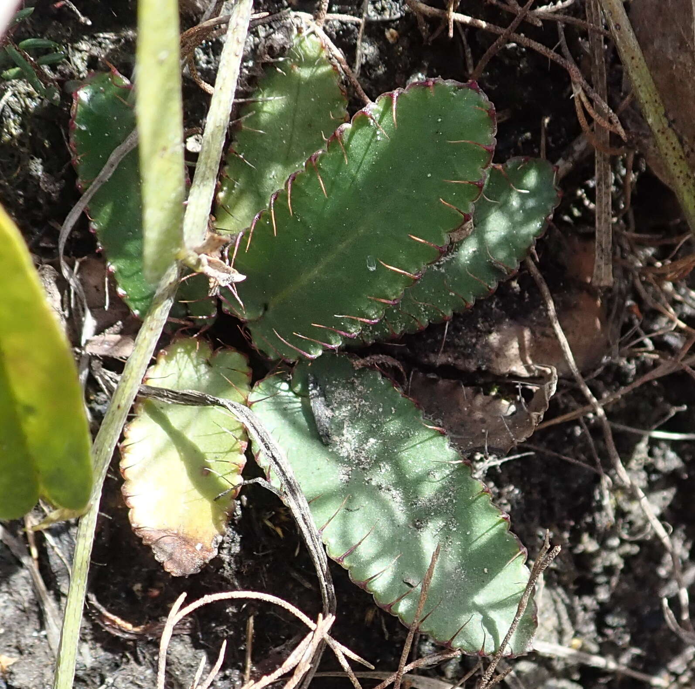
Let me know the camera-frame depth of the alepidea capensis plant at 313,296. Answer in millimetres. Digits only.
128
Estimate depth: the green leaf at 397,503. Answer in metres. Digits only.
0.13
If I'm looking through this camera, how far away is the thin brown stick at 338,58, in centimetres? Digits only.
13
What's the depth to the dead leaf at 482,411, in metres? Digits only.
0.14
